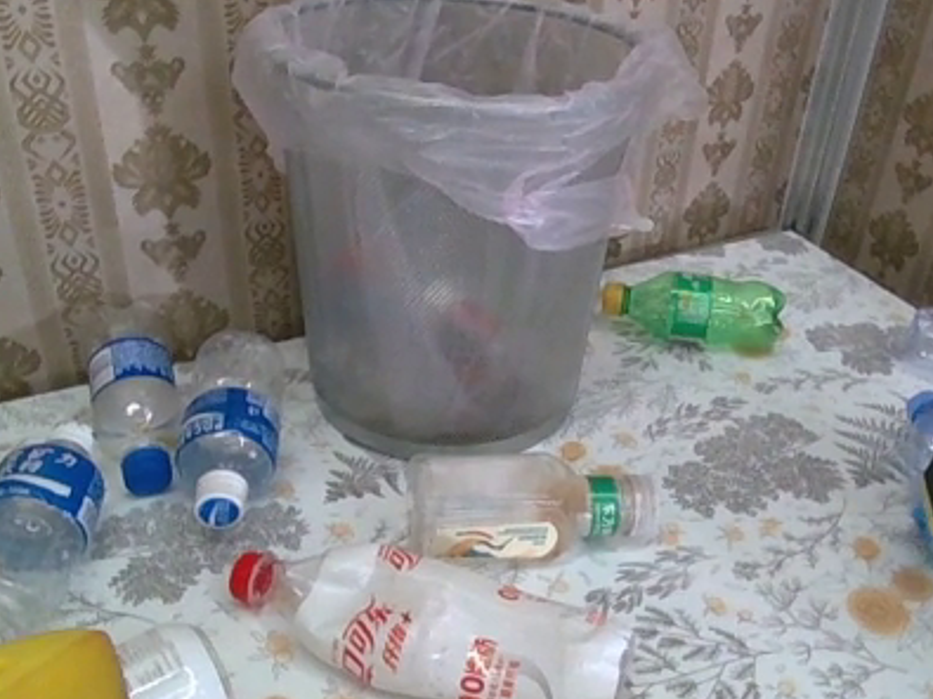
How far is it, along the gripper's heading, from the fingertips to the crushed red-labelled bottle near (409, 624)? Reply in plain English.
The crushed red-labelled bottle near (409, 624): 30.8 centimetres.
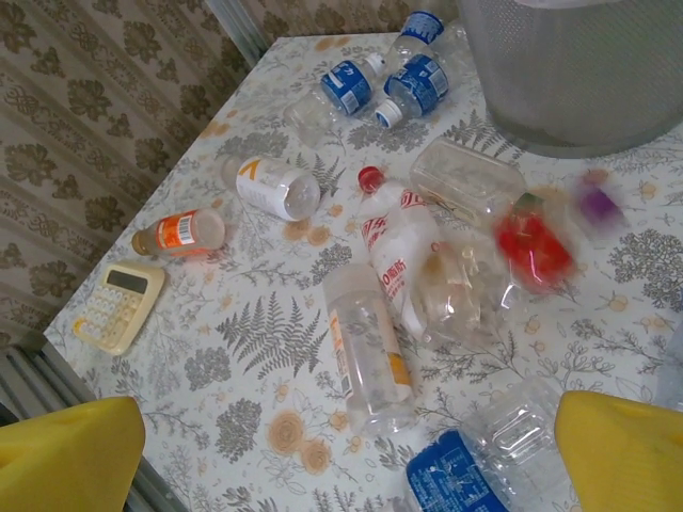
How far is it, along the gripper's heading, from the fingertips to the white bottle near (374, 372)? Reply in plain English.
The white bottle near (374, 372): 19.7 centimetres.
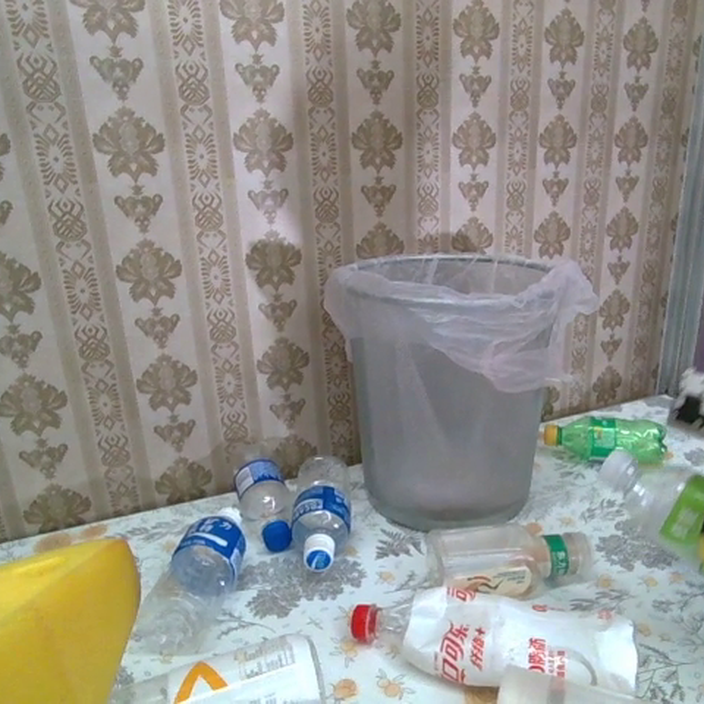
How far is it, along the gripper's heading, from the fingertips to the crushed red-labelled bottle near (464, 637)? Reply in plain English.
The crushed red-labelled bottle near (464, 637): 24.4 centimetres.
